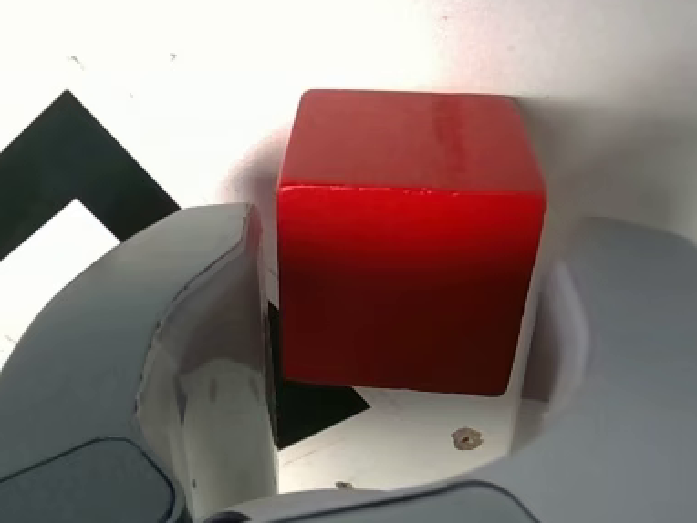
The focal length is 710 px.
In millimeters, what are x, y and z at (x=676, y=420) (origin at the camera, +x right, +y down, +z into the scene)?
(30, 15, 71)

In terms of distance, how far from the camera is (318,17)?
5.25 inches

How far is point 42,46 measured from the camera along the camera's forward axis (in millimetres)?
138

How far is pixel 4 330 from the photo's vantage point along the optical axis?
0.18 metres

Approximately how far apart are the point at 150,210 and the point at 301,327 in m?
0.06

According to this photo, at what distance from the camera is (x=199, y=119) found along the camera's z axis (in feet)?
0.48

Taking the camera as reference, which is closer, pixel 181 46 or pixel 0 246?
pixel 181 46

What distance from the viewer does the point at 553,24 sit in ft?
0.44

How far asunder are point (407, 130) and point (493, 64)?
26 millimetres

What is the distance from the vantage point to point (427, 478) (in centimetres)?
19.9

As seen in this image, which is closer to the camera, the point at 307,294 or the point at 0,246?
the point at 307,294

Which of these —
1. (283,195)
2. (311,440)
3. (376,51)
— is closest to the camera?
(283,195)

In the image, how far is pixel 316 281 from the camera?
0.12 meters

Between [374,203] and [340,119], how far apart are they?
0.03 metres

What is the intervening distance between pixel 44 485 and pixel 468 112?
0.10 meters

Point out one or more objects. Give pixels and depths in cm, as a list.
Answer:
- red cube (409,237): 10.9 cm

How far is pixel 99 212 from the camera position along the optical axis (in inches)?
6.21

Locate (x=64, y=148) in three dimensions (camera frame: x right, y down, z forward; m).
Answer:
(-0.062, -0.025, 0.150)
